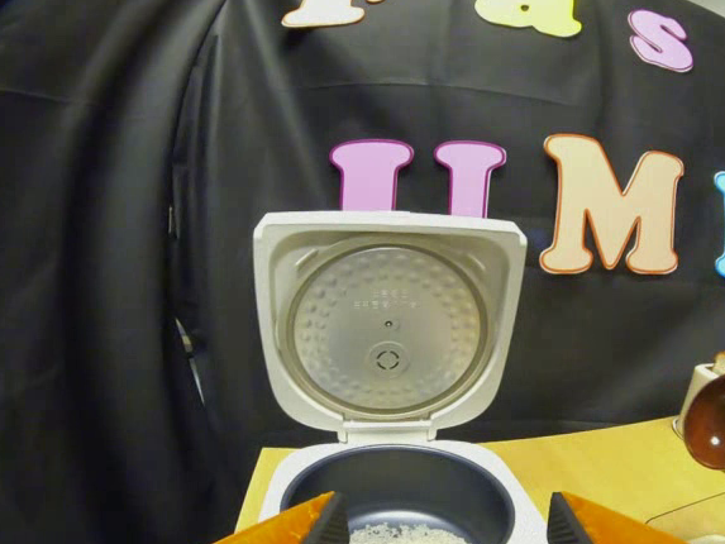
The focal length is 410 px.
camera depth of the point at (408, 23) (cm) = 64.3
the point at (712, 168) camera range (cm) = 58.5
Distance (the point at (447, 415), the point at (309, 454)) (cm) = 14.3
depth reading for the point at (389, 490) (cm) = 36.3
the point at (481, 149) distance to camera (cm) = 64.3
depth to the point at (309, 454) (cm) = 34.5
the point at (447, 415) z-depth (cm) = 36.7
